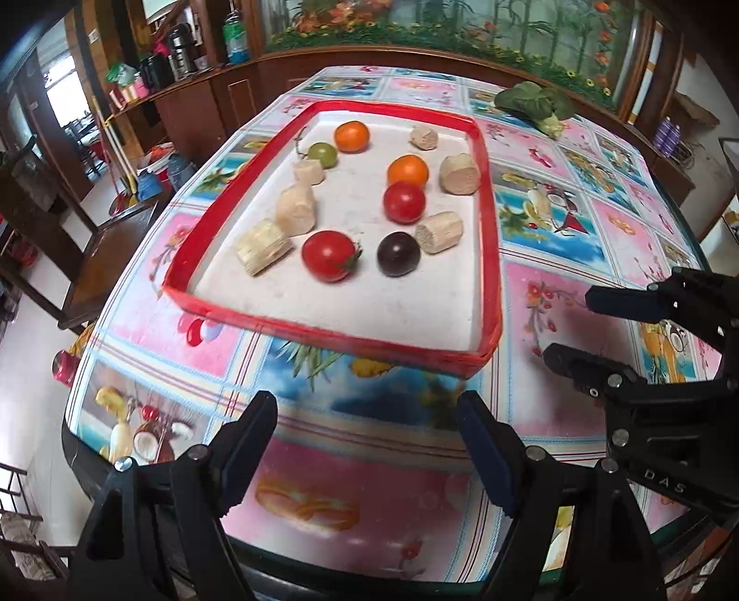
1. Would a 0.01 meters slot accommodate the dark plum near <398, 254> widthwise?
no
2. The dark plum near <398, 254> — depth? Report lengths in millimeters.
around 160 millimeters
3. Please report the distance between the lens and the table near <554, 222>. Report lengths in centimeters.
around 21.4 centimeters
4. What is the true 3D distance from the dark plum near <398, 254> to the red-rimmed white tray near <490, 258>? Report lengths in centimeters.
around 5.8 centimeters
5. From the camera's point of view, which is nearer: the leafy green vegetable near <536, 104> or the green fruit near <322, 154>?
the green fruit
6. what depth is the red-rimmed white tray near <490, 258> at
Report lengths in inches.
around 6.4 inches
